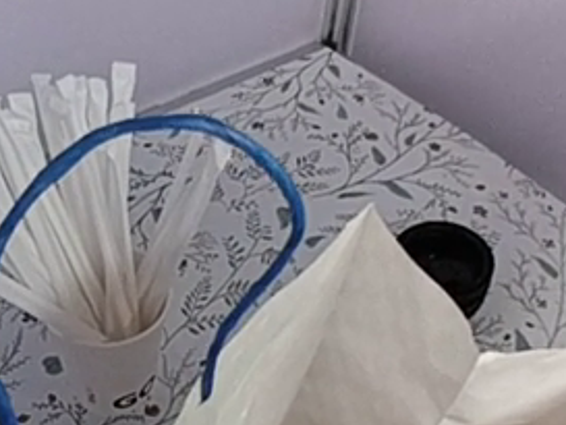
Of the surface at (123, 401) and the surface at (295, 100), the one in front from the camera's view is the surface at (123, 401).
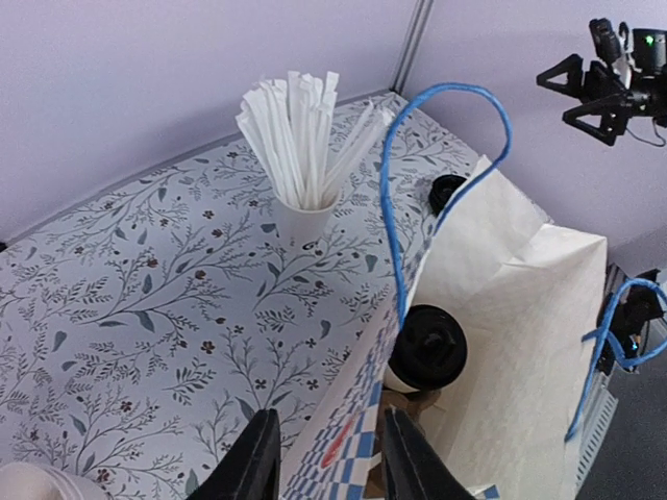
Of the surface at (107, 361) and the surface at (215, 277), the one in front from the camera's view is the surface at (107, 361).
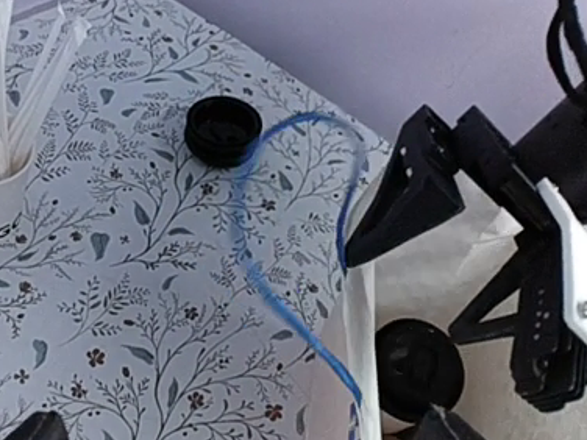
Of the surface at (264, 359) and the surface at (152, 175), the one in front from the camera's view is the surface at (264, 359).
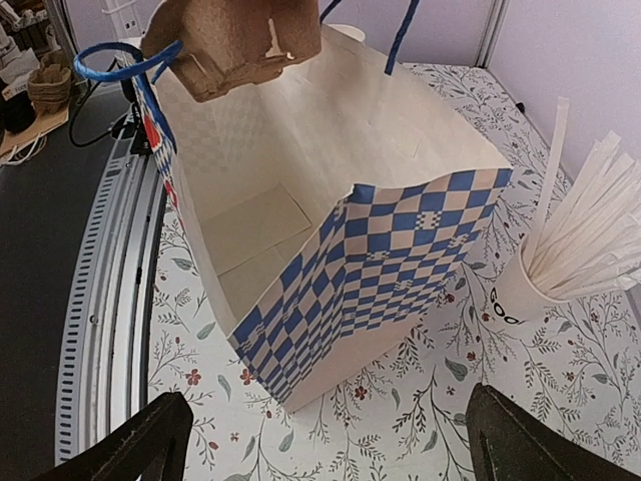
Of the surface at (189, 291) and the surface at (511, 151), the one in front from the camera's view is the surface at (189, 291).
